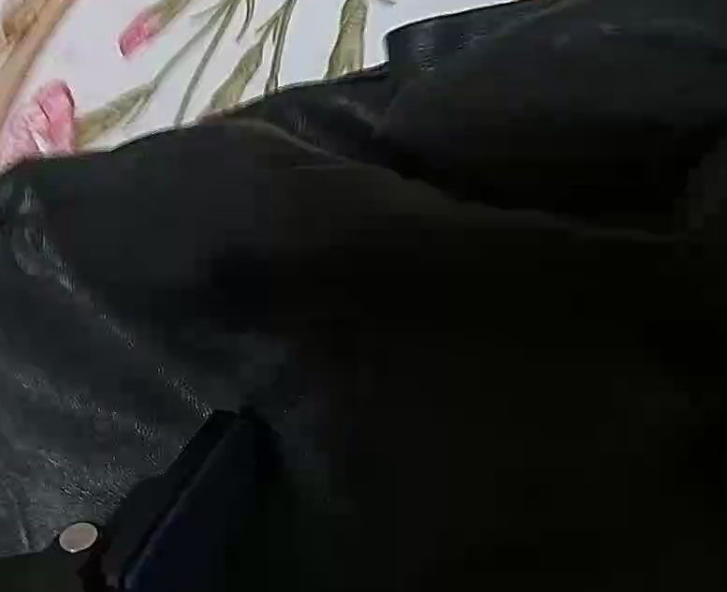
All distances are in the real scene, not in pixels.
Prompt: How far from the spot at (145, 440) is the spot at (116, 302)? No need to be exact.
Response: 3 centimetres or so.

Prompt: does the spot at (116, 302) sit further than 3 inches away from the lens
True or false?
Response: True

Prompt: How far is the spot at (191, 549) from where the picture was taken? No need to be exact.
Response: About 9 centimetres.

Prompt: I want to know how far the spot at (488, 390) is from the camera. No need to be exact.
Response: I'd estimate 11 centimetres.

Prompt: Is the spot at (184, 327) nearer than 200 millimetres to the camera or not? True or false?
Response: True

